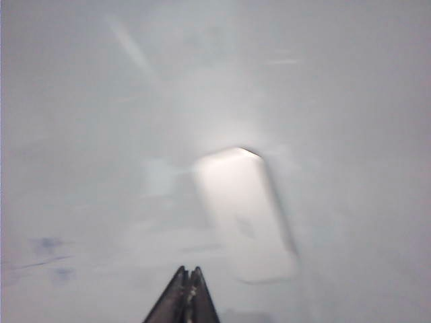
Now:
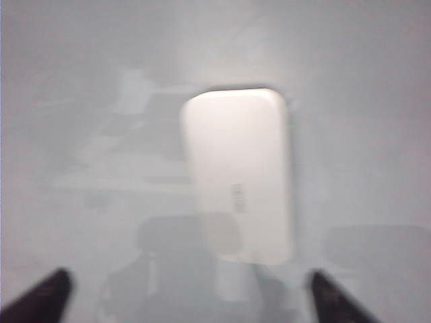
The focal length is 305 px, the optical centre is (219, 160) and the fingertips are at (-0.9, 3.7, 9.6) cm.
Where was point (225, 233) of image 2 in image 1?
[245, 258]
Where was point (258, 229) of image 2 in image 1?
[266, 248]
